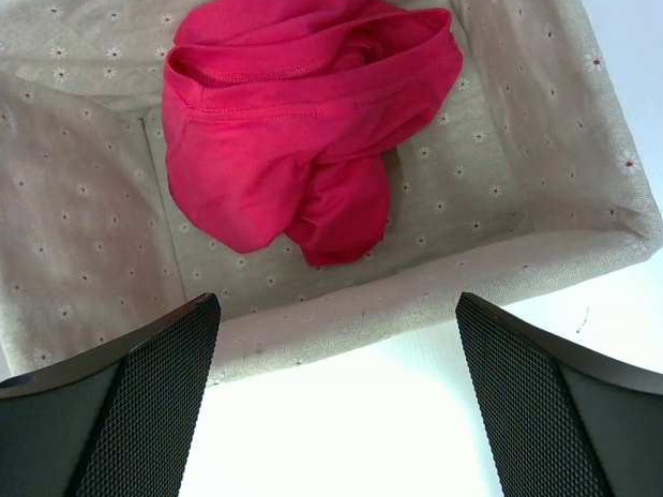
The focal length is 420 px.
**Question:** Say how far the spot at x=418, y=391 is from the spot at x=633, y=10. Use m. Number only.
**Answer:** 0.371

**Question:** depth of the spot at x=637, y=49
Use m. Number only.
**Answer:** 0.339

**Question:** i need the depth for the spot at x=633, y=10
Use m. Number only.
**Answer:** 0.340

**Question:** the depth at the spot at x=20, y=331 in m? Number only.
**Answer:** 0.253

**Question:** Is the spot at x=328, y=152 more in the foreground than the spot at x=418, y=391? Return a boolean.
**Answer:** true

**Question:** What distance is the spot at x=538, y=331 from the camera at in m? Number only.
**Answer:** 0.105

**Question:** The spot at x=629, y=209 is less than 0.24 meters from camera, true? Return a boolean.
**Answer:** true

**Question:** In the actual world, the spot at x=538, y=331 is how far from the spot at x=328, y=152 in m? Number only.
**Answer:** 0.231

